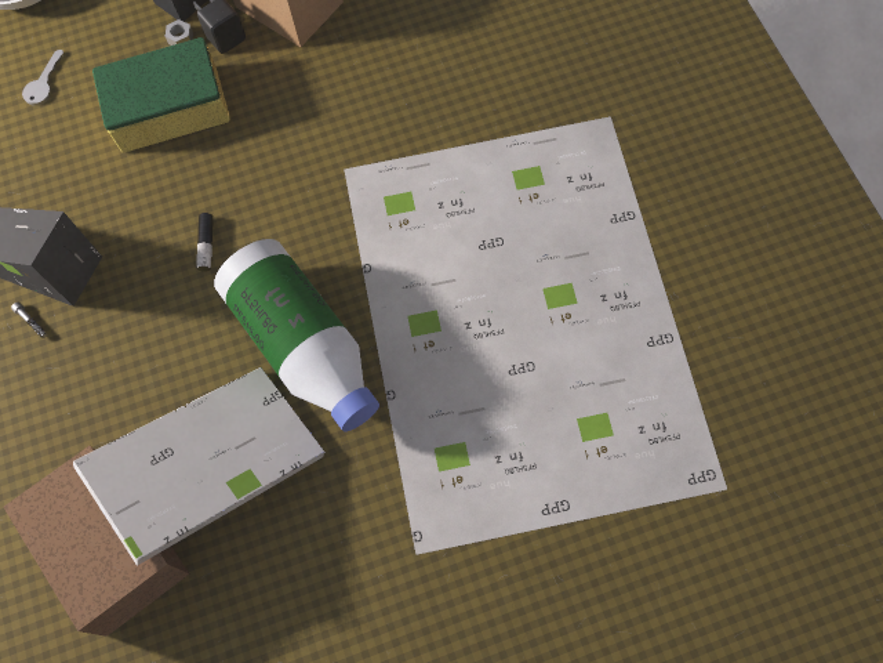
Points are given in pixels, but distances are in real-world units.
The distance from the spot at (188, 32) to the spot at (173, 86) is 7.7cm.
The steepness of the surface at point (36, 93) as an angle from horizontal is 2 deg.
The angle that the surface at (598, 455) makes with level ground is 0 deg.
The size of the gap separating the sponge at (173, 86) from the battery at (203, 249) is 7.6cm.
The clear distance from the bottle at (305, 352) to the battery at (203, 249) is 2.9cm.
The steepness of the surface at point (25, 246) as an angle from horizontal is 30 deg.
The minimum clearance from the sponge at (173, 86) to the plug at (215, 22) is 1.1cm.
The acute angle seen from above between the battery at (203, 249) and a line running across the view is 87 deg.
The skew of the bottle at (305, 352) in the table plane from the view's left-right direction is 53 deg.
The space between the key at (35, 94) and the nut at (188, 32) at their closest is 8.6cm.
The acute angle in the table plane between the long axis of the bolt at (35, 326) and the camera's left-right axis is 44 deg.
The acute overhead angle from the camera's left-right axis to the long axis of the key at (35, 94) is 79 deg.
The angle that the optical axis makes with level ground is 69 deg.
